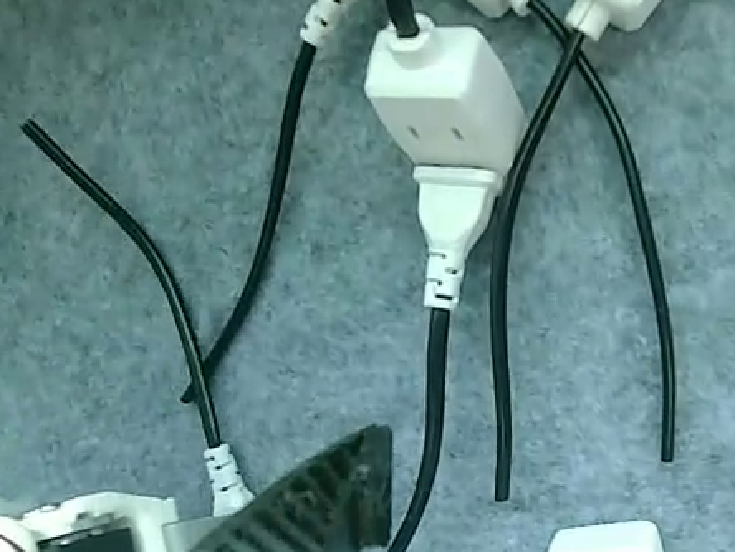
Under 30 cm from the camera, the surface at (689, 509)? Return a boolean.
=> True
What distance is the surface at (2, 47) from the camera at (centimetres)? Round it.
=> 30 cm
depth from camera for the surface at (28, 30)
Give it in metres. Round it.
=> 0.30 m
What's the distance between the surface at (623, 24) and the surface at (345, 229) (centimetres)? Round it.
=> 10 cm
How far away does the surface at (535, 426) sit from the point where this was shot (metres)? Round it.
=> 0.21 m
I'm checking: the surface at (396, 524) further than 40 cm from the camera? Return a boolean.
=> False
